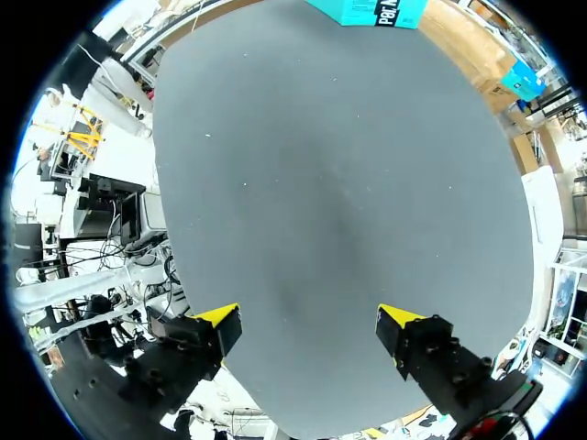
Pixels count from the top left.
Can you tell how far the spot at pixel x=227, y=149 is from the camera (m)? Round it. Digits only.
0.24
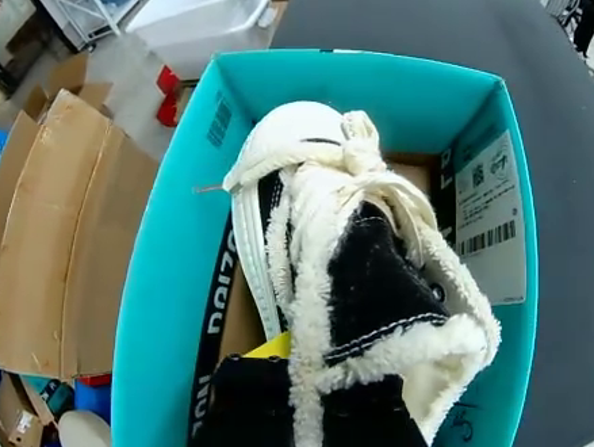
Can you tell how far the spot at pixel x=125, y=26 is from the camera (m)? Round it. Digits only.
1.96
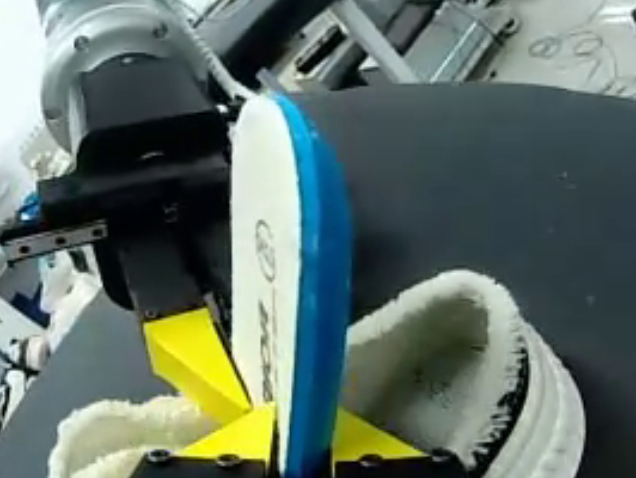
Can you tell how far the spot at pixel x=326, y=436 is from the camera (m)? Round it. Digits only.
0.09
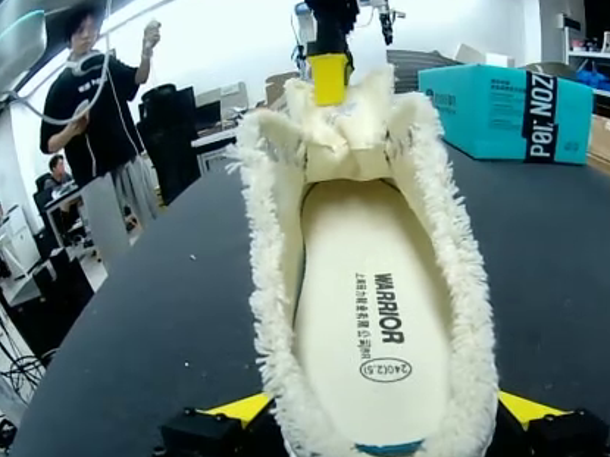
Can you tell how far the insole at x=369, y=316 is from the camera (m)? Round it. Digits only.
0.10
